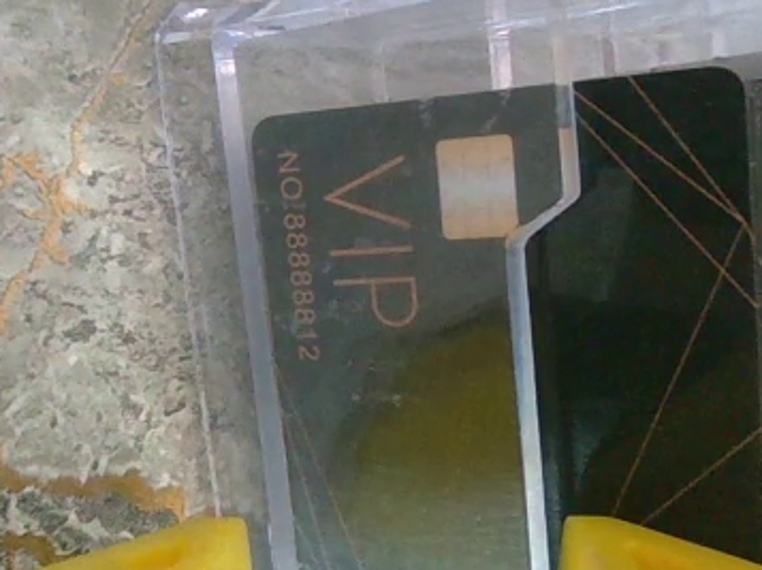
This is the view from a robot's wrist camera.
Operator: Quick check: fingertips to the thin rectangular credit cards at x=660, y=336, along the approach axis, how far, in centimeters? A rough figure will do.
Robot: 1 cm
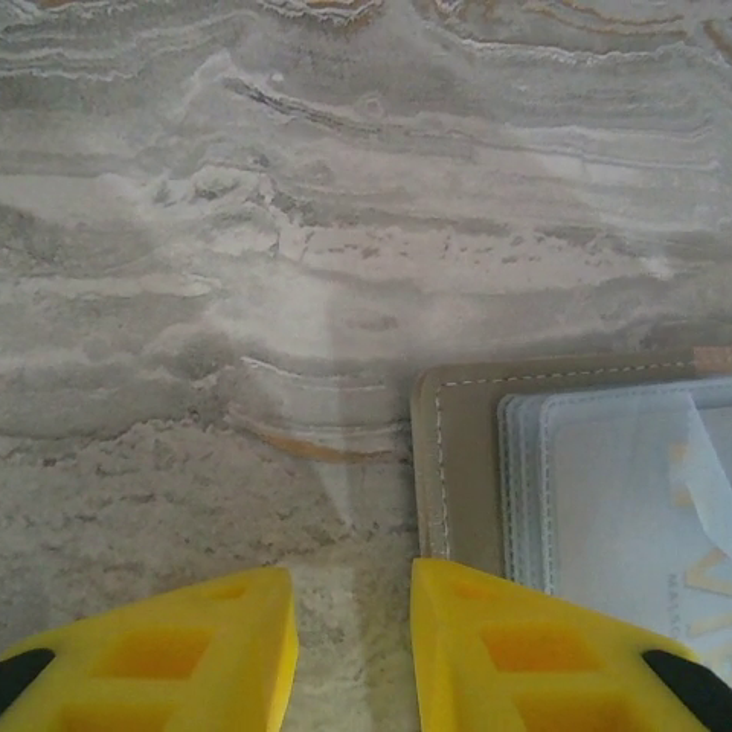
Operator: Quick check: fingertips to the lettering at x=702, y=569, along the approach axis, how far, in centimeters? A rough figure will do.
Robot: 1 cm
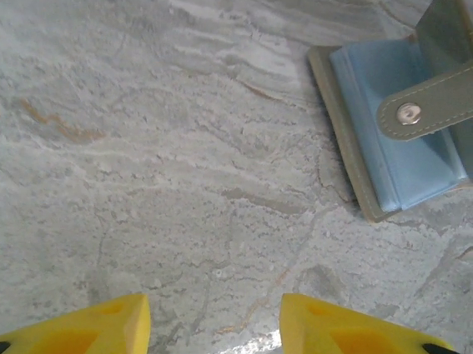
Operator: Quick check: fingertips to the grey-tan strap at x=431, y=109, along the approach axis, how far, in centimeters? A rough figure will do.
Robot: 8 cm
